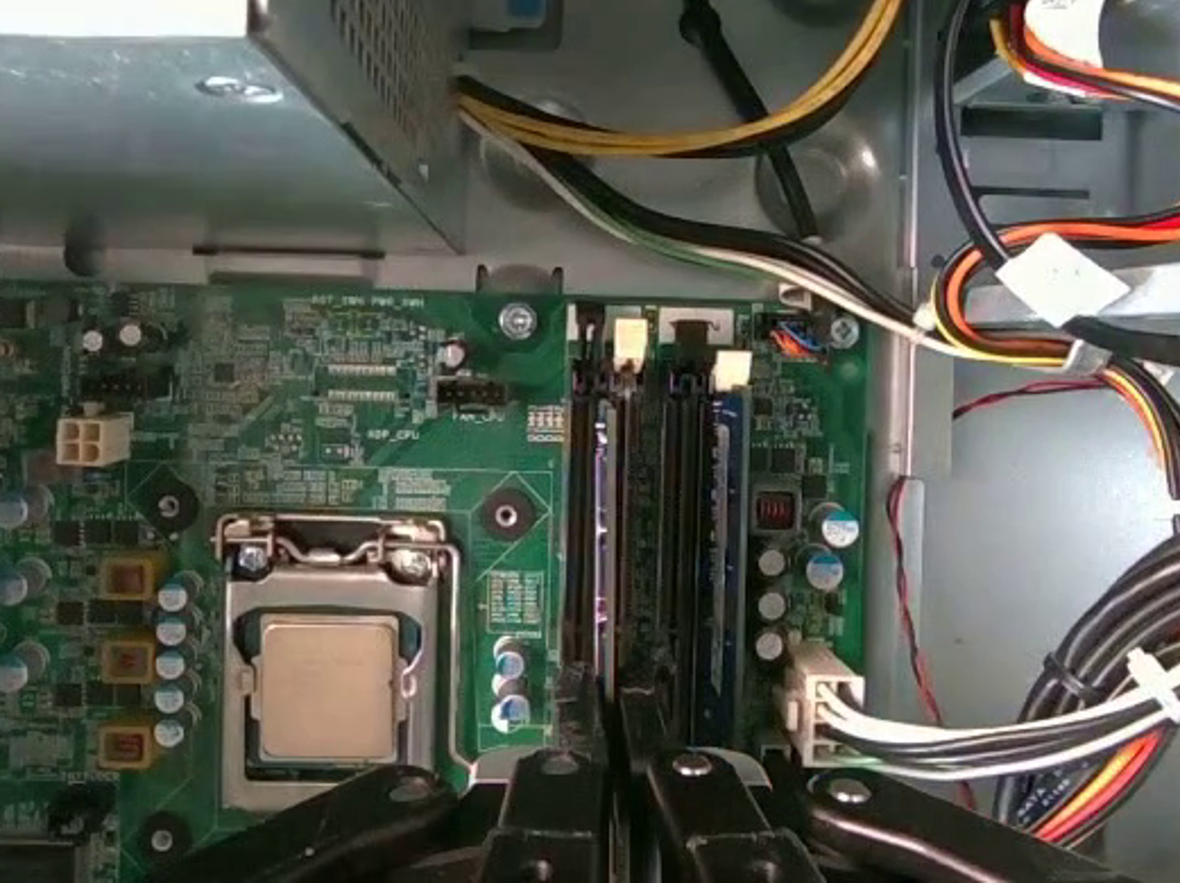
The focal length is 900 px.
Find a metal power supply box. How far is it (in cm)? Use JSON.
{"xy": [60, 93], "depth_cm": 7.4}
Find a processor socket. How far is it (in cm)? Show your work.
Position in the image: (331, 682)
Edges: (321, 764), (329, 617)
Span in the image = sqrt((329 - 321)^2 + (764 - 617)^2) = 147 px
True span: about 3.2 cm
Distance = focal length * true span / span in the image = 900 * 3.2 / 147 = 19.6 cm
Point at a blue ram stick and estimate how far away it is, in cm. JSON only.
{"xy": [730, 546], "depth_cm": 18.6}
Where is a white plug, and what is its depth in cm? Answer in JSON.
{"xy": [823, 682], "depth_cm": 17.8}
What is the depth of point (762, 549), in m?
0.190
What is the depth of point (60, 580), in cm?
19.7
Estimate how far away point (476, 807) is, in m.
0.105
